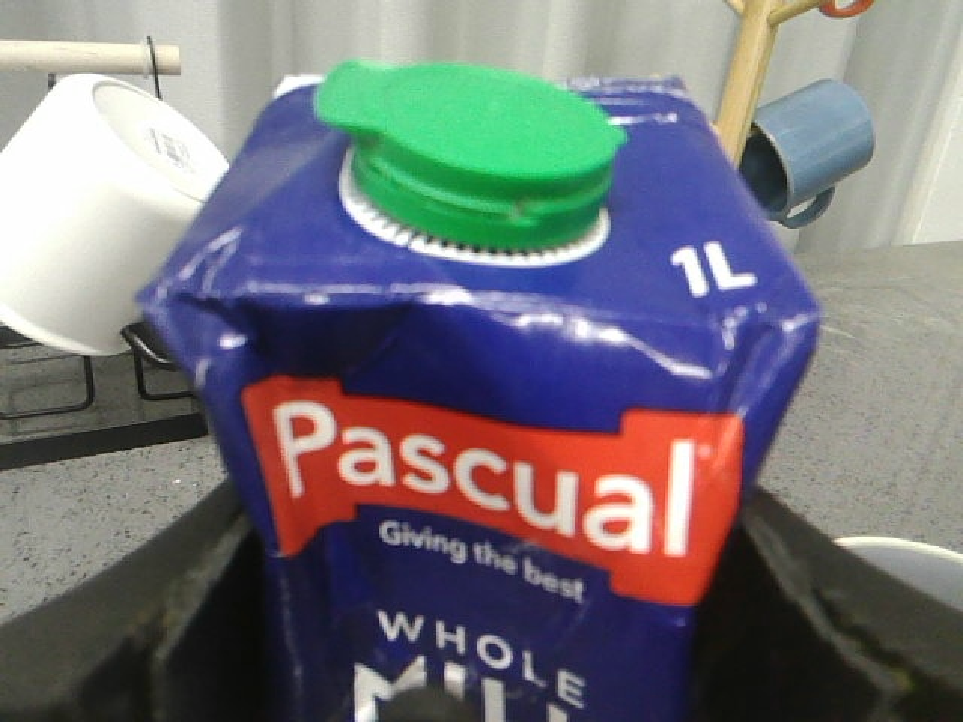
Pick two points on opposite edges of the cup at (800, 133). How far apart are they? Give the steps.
Physical size ≈ 7.0 cm
Opposite edges: (779, 99), (835, 190)
Size in pixels = √((835 - 779)² + (190 - 99)²) = 107 px
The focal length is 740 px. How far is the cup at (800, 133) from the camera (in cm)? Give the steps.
Depth = focal length · physical size / size in pixels = 740 · 7.0 / 107 = 48.4 cm
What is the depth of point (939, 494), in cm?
37.4
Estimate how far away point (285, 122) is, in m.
0.094
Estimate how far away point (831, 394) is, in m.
0.461
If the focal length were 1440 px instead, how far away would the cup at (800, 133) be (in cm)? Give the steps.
Depth = focal length · physical size / size in pixels = 1440 · 7.0 / 107 = 94.2 cm
